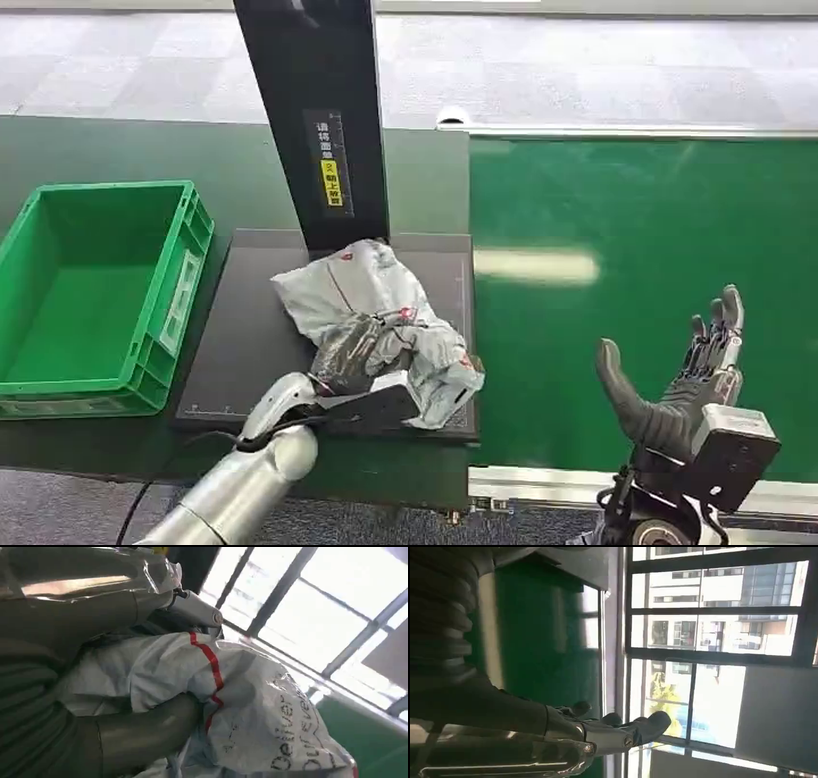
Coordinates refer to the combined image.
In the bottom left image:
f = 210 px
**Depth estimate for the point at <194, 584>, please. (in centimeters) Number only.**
29.9

